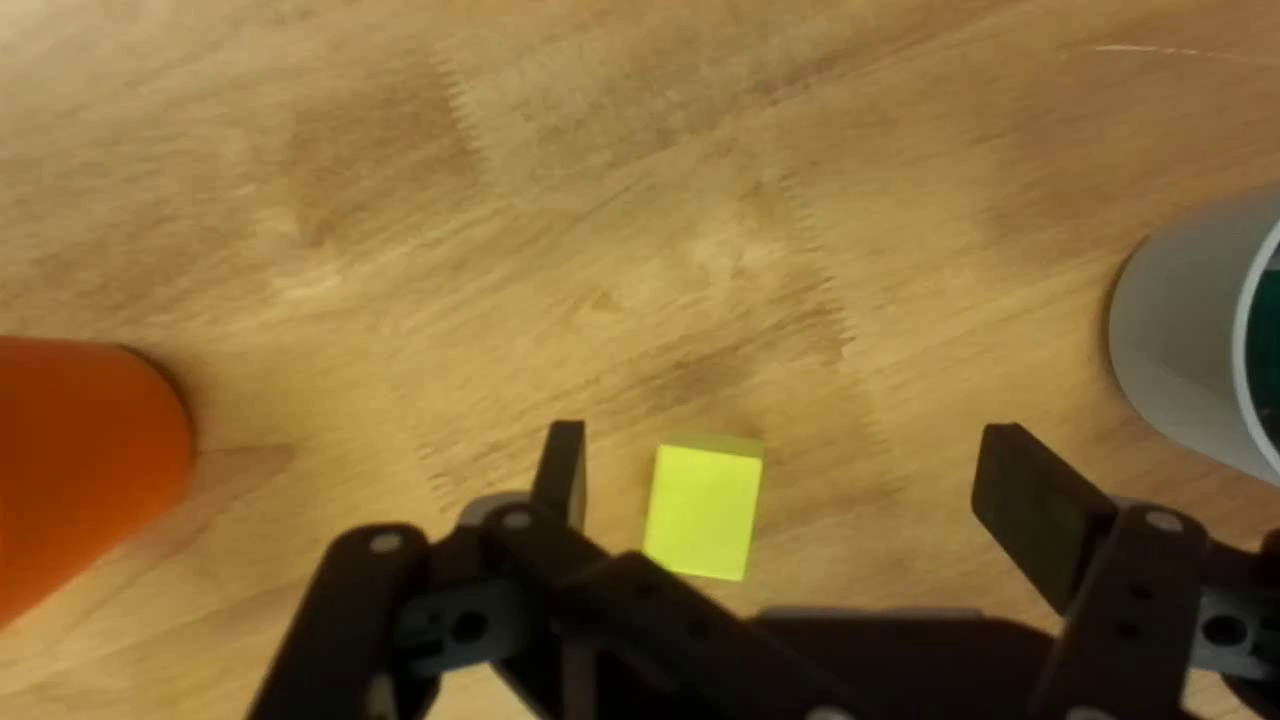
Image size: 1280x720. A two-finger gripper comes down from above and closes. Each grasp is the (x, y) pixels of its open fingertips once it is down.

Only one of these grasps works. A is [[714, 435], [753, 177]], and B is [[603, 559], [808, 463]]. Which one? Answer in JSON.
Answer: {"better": "B", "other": "finger_hits_object"}

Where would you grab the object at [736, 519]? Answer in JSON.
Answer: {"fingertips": [[608, 478], [774, 499]]}

